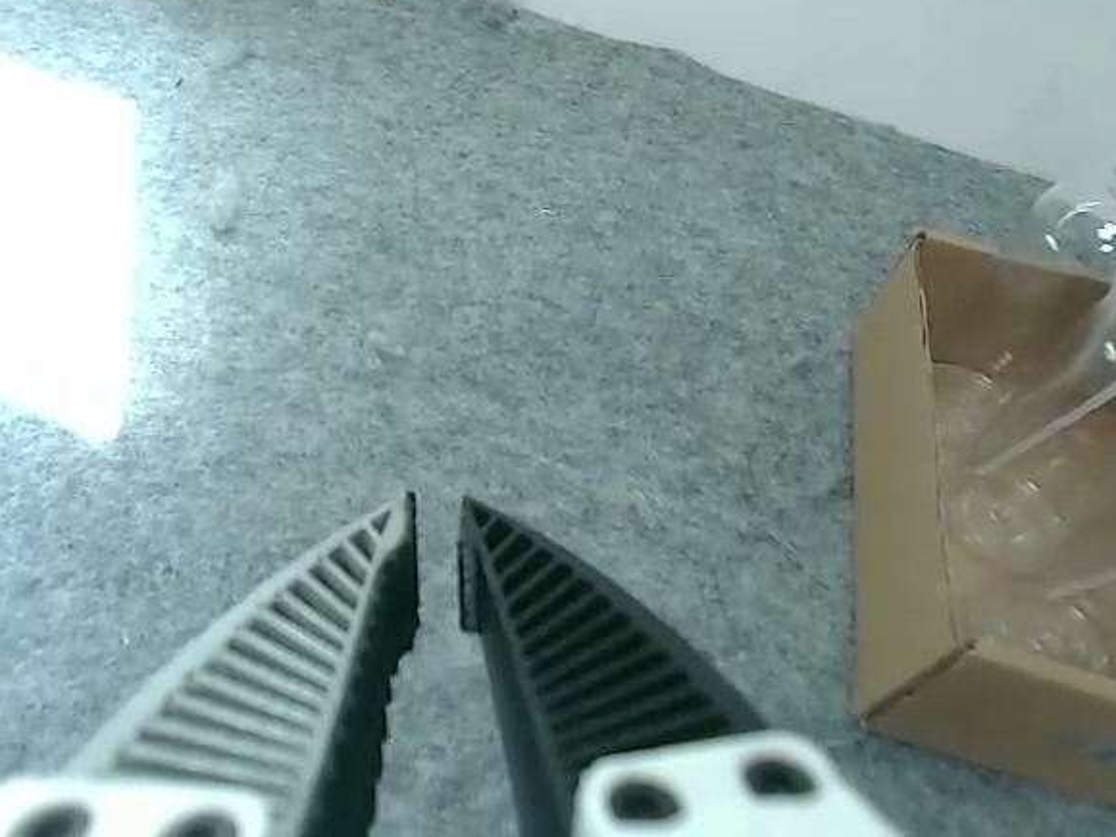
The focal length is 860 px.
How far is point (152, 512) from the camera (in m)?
0.28
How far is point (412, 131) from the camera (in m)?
0.44
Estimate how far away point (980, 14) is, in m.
0.44
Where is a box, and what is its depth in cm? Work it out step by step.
Location: (901, 493)
Endpoints: (992, 253), (992, 768)
Size in the image = 768 - 253 = 515 px
Real size: about 17.4 cm
Depth = focal length * real size / size in the image = 860 * 17.4 / 515 = 29.1 cm
